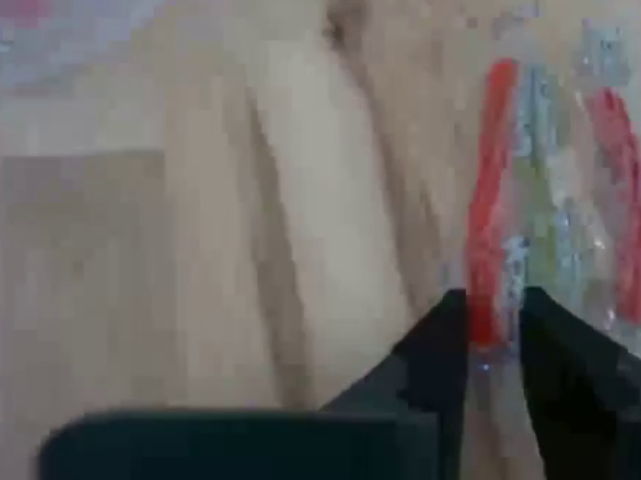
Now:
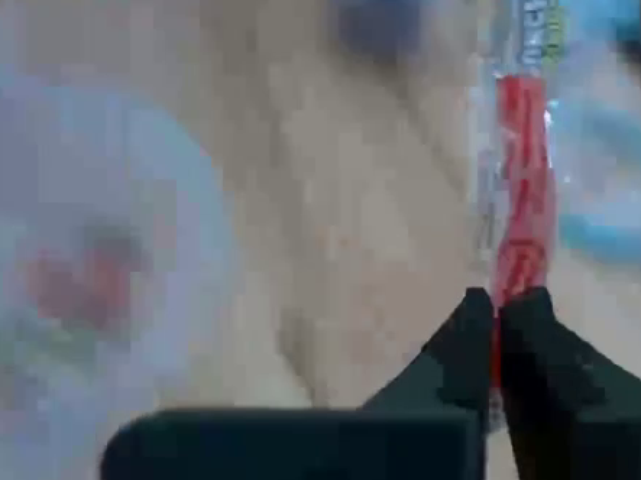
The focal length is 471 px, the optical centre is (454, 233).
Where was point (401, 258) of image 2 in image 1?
out of view
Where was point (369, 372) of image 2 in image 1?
[424, 35]
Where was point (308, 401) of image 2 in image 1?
[326, 50]
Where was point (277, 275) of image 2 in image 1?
out of view
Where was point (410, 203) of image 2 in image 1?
out of view
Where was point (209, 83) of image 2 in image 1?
out of view
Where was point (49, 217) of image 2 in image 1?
out of view
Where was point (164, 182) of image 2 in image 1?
out of view
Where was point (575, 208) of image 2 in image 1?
out of view
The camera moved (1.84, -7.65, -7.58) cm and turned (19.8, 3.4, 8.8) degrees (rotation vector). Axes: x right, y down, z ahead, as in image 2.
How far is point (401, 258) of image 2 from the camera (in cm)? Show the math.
In image 1: out of view, so can't triangulate
Depth by eye ≈ 29.4 cm
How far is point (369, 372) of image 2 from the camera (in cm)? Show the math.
In image 1: (424, 35)
Lens distortion: small
With the camera's turn undone = (424, 35) rotated by (-19.8, -3.4, -8.8) degrees = (383, 215)
Disparity in y = 215 − 372 = -157 px
Pixels from centre = 215 − 233 = -18 px
Depth = (focal length × move down − pixels from centre × move ahead) ÷ disparity = (471 × (-7.65) − (-18) × (-7.58)) ÷ (-157) = (-3603.15 − 136.44) ÷ (-157) = -3739.59 ÷ (-157) = 23.8 cm
